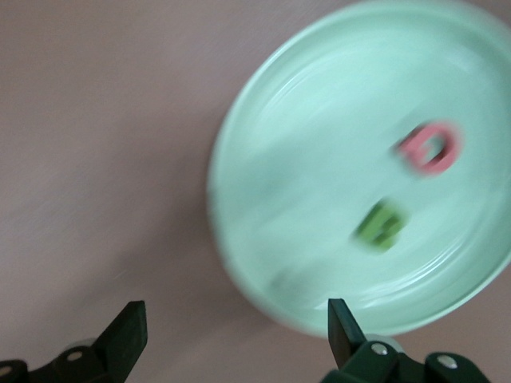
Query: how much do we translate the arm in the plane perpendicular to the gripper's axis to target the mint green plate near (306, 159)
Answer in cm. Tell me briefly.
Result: Roughly 4.1 cm right and 7.7 cm up.
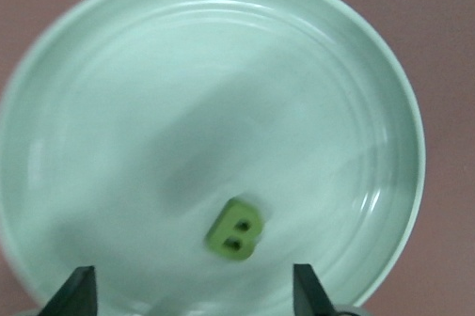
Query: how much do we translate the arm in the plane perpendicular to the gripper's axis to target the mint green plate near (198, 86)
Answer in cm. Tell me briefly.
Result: Roughly 0.2 cm right and 8.5 cm up.
